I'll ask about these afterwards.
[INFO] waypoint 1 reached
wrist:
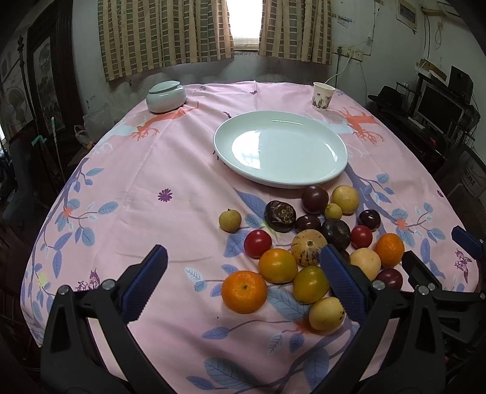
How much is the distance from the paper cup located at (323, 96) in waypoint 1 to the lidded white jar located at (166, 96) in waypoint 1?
48.2 centimetres
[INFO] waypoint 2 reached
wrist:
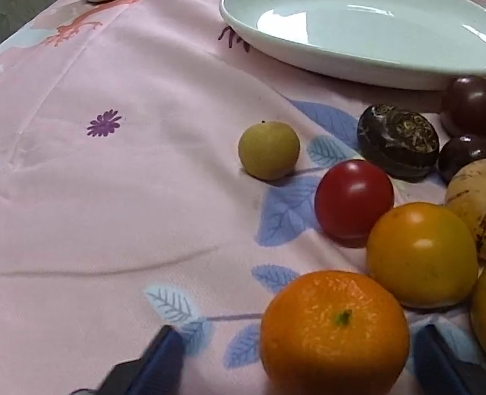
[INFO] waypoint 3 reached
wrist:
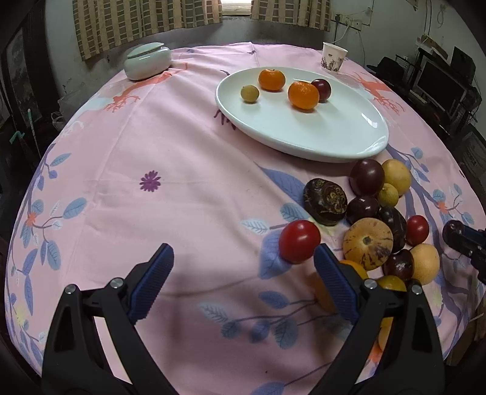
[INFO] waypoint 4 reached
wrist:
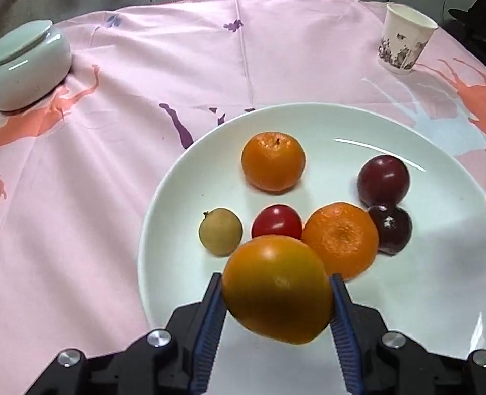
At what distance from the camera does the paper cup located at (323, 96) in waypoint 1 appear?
47.5 centimetres
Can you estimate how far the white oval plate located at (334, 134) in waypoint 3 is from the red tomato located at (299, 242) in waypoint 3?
17.0 centimetres
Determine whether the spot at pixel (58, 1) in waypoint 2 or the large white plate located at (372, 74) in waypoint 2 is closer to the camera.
the large white plate located at (372, 74) in waypoint 2
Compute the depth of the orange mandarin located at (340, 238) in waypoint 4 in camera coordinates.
16.4 centimetres
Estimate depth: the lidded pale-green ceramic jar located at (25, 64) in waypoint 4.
28.1 centimetres
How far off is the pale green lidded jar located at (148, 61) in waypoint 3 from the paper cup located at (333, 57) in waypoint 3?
47.7 centimetres
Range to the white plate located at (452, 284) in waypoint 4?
17.7 centimetres
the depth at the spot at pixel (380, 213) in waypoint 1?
24.4 centimetres
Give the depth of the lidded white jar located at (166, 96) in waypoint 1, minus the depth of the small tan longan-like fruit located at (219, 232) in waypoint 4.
30.7 centimetres
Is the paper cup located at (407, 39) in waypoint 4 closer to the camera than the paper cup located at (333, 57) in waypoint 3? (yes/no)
yes
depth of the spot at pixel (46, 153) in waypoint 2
20.3 centimetres
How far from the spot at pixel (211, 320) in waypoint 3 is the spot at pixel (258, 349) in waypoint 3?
3.9 centimetres
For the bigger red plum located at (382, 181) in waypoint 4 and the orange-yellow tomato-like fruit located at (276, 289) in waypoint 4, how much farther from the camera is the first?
10.0 centimetres
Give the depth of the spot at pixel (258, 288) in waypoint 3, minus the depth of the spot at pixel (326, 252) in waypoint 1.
2.1 centimetres
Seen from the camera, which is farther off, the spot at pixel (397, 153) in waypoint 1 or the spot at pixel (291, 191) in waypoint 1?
the spot at pixel (397, 153) in waypoint 1
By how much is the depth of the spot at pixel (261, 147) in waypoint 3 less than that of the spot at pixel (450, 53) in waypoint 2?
3.2 centimetres
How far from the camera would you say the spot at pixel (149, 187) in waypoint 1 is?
29.1 centimetres
